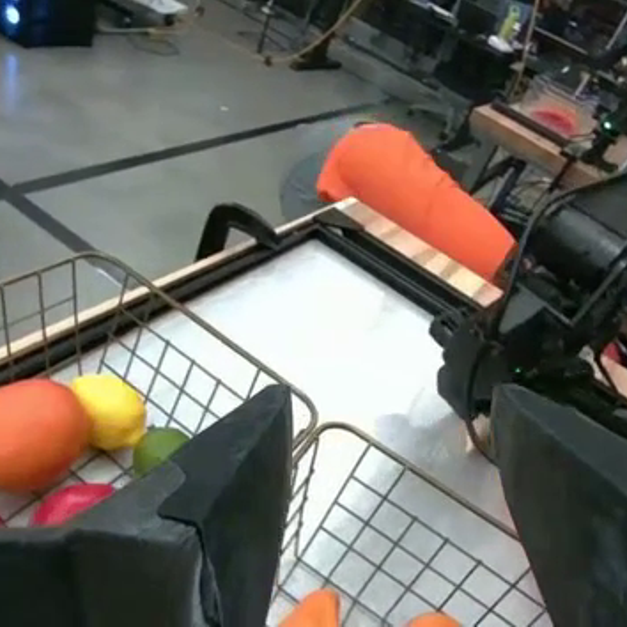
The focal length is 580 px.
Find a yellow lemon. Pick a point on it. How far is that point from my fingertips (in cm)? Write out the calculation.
Where the fingertips would meet: at (394, 414), depth ≈ 11.0 cm
Yellow lemon: at (108, 397), depth ≈ 43.8 cm
Forward = object depth - fingertip depth = 43.8 - 11.0 = 32.8 cm
Right of the fingertips ≈ -18.7 cm
Down from the fingertips ≈ 4.5 cm
Straight-line distance = √(forward² + right² + down²) = √(32.8² + (-18.7)² + 4.5²) = 38.0 cm
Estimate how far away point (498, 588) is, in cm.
48.6
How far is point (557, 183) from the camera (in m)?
1.88
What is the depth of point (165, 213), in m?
2.31
